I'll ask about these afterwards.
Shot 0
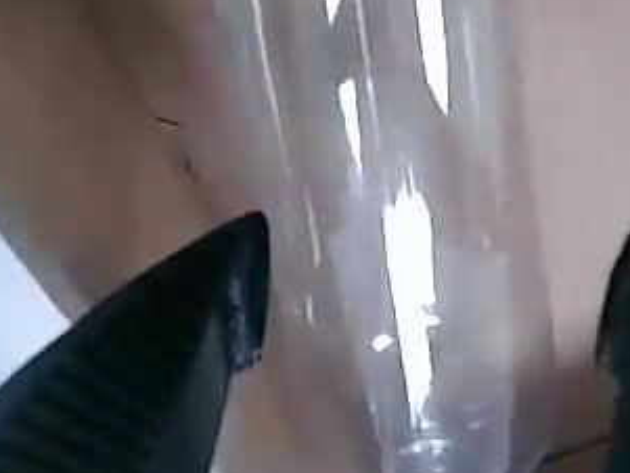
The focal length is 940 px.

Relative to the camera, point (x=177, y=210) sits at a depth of 168 millimetres.
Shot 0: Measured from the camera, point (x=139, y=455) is 97 millimetres away.
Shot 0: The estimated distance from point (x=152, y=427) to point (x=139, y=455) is 4 millimetres.
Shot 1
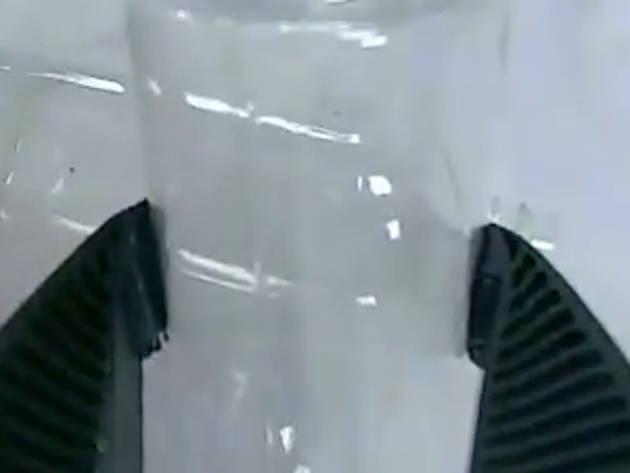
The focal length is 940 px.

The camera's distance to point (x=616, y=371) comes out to 107 millimetres.
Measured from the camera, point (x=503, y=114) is 203 millimetres away.
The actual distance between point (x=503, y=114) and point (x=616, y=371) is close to 105 millimetres.
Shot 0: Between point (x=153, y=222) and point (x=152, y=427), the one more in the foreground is point (x=152, y=427).
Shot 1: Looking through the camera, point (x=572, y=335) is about 114 millimetres away.
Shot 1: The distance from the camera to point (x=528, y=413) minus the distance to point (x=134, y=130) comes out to -108 millimetres.
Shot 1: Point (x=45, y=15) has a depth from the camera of 217 millimetres.
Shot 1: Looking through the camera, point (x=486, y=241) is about 137 millimetres away.
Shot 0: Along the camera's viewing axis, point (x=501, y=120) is 167 millimetres out.
